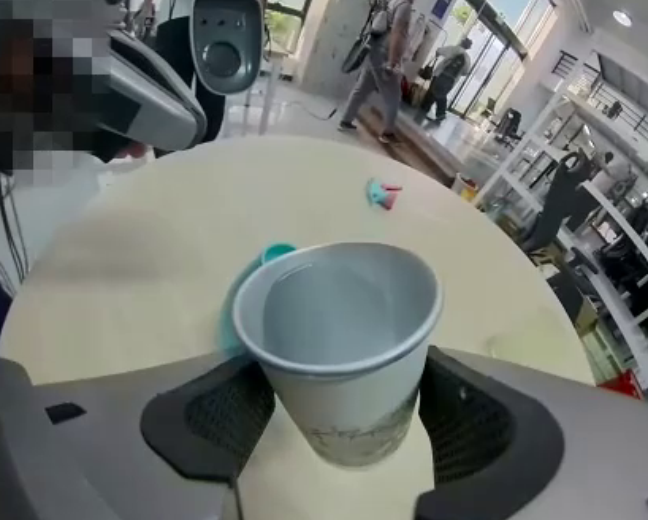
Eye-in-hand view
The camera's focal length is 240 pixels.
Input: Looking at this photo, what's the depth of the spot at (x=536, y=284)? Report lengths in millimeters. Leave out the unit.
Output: 477
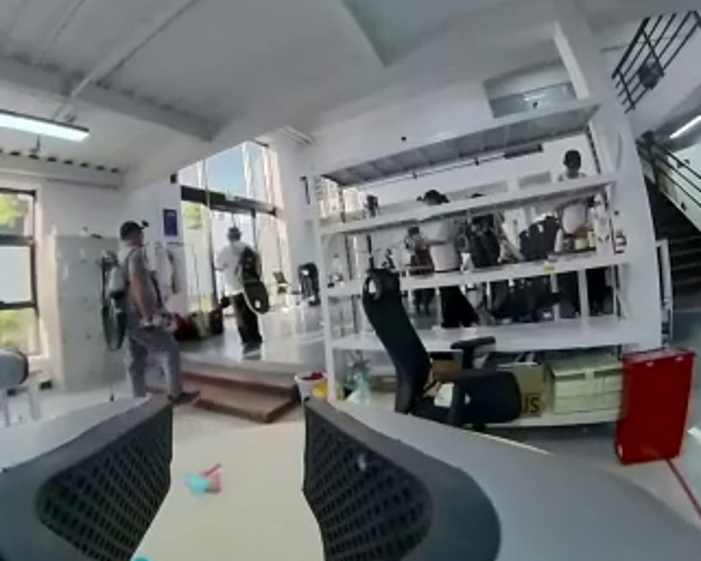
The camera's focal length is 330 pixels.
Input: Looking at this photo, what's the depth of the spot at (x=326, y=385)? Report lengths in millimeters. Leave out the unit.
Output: 2642
